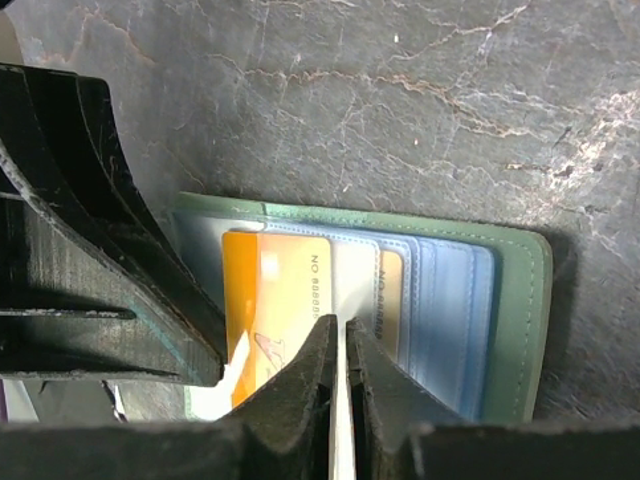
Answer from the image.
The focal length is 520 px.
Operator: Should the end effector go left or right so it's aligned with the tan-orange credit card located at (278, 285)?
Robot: left
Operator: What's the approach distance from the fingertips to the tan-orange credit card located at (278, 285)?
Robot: 23mm
